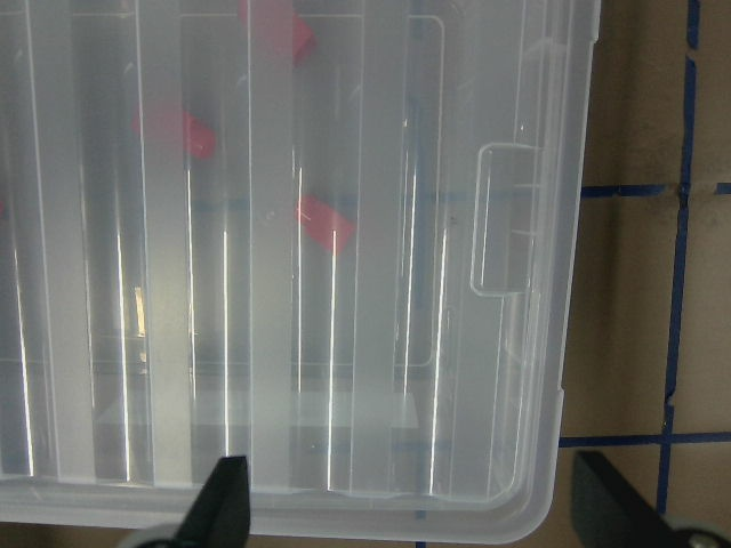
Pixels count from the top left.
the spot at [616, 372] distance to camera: 50 cm
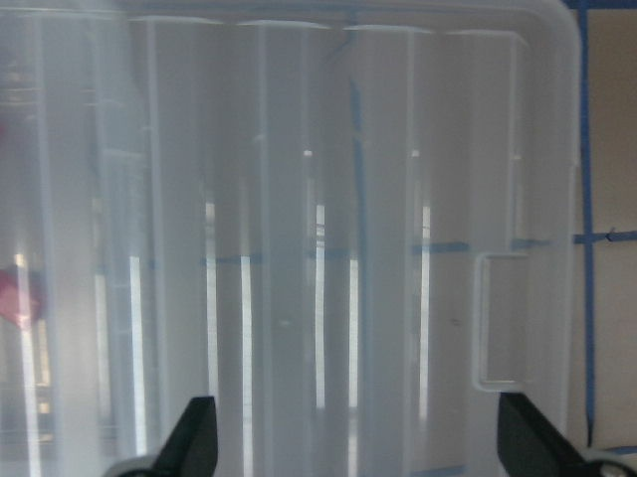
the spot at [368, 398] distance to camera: 47 cm
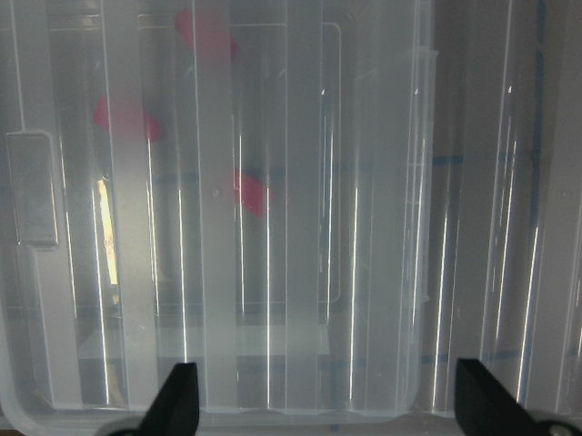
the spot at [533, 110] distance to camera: 46 cm
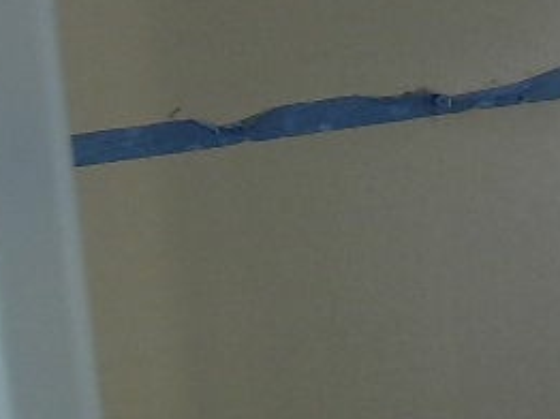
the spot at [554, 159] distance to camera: 33 cm
